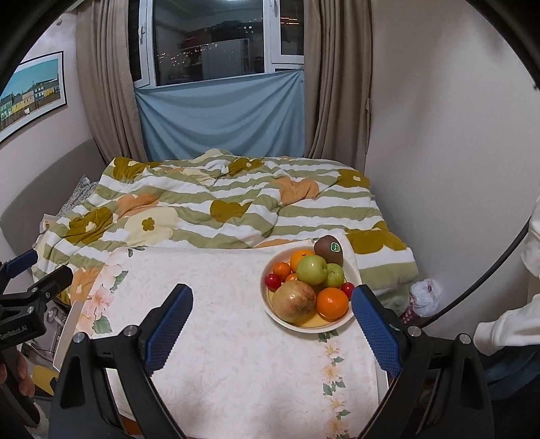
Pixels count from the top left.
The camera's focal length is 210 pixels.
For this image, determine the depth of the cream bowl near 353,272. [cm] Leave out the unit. 38.8
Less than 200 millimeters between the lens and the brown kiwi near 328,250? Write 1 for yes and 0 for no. 0
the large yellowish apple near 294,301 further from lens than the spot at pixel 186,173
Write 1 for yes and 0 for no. 0
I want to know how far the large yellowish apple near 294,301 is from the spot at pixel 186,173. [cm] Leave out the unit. 101.5
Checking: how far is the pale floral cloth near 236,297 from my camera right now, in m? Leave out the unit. 0.391
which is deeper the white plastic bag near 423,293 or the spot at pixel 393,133 spot at pixel 393,133
